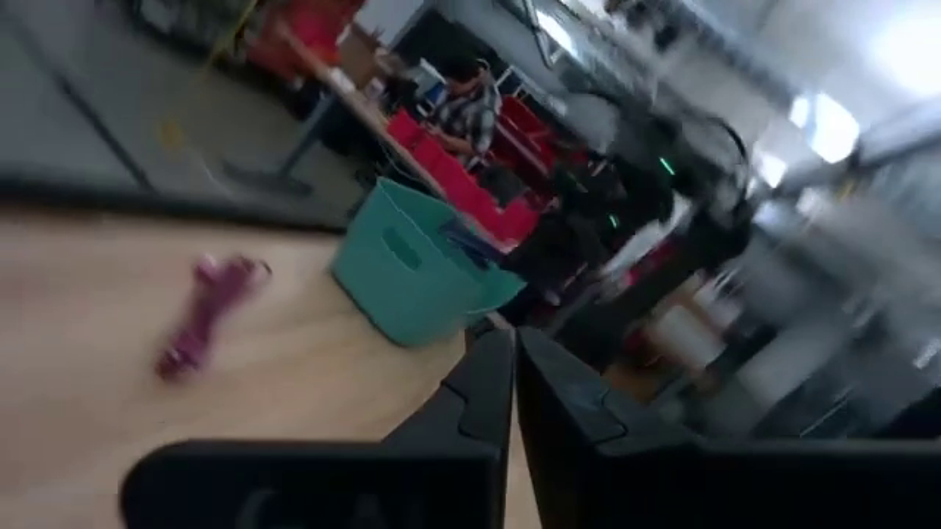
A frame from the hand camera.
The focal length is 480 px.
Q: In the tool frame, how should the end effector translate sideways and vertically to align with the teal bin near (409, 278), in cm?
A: left: 8.1 cm / down: 13.1 cm
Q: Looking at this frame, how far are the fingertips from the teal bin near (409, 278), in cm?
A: 41.7 cm
